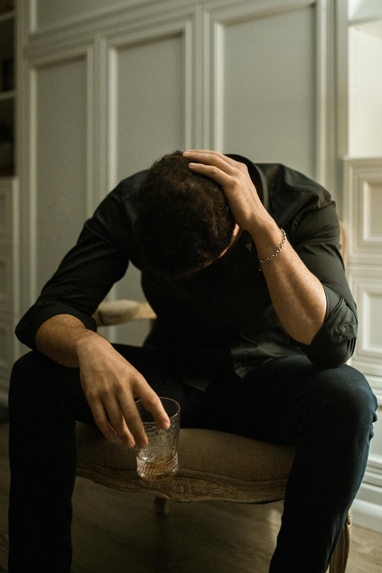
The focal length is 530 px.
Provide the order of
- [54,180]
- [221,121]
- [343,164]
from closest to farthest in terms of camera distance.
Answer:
[343,164] < [221,121] < [54,180]

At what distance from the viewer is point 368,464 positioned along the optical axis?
1639 millimetres

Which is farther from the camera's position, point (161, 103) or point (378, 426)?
point (161, 103)

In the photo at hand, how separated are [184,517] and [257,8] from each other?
1.64 metres

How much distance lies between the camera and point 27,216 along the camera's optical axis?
2.55 m

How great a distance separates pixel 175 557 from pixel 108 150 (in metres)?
1.55

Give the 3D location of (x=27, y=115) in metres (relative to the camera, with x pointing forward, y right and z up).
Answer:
(2.56, -0.78, 0.82)

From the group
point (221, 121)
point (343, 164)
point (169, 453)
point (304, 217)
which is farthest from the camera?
point (221, 121)

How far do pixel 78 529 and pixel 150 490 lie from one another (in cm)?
55

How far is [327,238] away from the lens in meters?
1.18

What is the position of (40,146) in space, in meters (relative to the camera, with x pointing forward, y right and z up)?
(2.52, -0.71, 0.66)

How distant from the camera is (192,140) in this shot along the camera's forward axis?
198cm

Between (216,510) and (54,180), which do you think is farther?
(54,180)

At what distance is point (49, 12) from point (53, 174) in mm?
741

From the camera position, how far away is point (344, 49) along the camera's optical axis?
1.60m

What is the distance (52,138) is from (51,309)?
5.13 feet

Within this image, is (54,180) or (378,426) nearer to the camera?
(378,426)

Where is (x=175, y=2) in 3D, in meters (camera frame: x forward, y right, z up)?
(1.97, -0.06, 1.05)

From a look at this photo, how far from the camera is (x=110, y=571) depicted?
133 centimetres

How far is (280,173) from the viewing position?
130 centimetres

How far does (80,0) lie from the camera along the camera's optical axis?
2309 mm

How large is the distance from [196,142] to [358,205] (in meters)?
0.68

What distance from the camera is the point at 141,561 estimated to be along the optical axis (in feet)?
4.51
